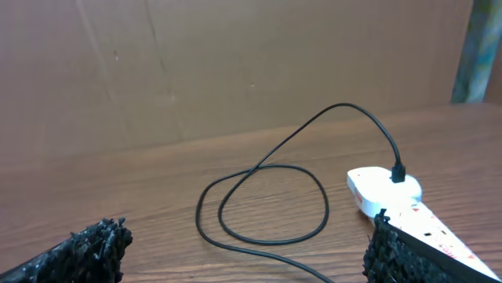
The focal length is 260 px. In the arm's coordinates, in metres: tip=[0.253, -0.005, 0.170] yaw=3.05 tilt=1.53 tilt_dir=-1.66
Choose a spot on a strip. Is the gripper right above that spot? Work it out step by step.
Strip: at (444, 237)
Where the gripper would land: below the picture
Gap right in the picture ≈ 0.181 m
Gap up in the picture ≈ 0.119 m
Picture right, in the arm's axes = (cos(yaw), sin(yaw)) = (cos(3.05), sin(3.05)) = (-0.996, 0.091)
Picture up, in the arm's axes = (-sin(yaw), cos(yaw)) = (-0.091, -0.996)
Move = gap right × picture right + gap up × picture up = 0.181 × (-0.996, 0.091) + 0.119 × (-0.091, -0.996) = (-0.191, -0.102) m
Goal = tip + move = (0.253, -0.005) + (-0.191, -0.102) = (0.062, -0.107) m
Length of the move = √((-0.191)² + (-0.102)²) = 0.217 m
Lined up (within 0.02 m)? 0.217 ≥ 0.02, so no
